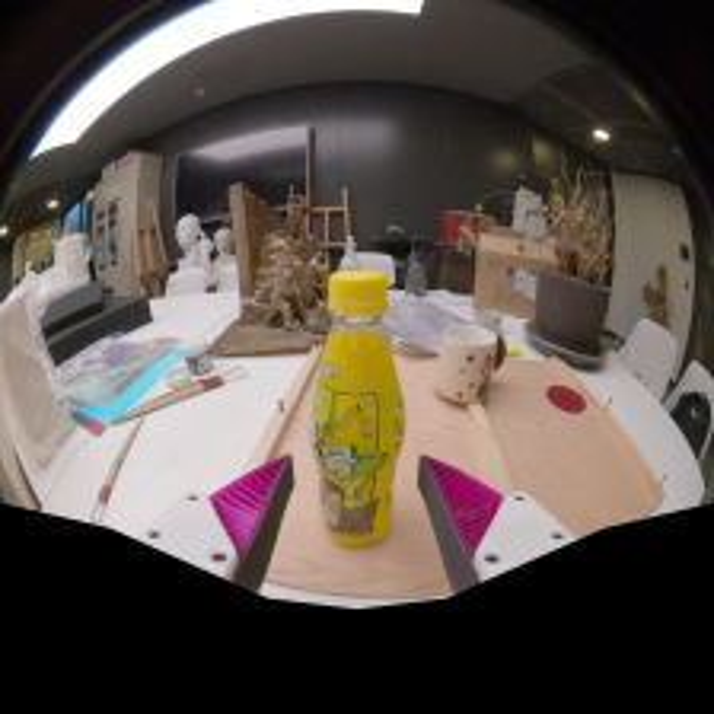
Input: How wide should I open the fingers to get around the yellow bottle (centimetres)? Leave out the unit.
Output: 5
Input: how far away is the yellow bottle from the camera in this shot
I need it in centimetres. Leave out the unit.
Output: 14
